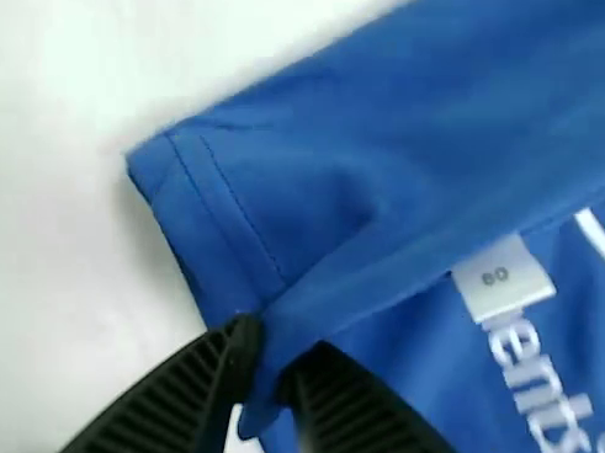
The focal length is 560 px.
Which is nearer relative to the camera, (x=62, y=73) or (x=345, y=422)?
(x=345, y=422)

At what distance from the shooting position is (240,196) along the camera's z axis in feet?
0.51

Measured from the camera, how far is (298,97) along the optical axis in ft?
0.53

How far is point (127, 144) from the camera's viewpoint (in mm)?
168

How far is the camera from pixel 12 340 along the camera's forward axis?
179 millimetres

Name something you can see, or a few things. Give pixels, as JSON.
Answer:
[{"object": "small white label", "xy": [498, 282]}]

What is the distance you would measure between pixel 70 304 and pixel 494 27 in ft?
0.49

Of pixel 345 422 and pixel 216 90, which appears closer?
pixel 345 422

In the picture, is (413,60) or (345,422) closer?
(345,422)

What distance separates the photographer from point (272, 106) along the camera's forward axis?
16.0 centimetres

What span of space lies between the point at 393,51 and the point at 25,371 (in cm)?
15.3

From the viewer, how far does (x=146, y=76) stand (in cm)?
16.4

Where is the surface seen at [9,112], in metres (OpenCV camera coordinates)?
(-0.088, -0.034, 0.169)

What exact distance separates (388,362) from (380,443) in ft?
0.25

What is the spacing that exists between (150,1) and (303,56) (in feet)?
0.15

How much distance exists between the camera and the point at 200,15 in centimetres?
16.1

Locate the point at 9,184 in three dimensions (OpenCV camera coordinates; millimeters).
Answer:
(-90, -13, 172)

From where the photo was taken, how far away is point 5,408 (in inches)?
7.18
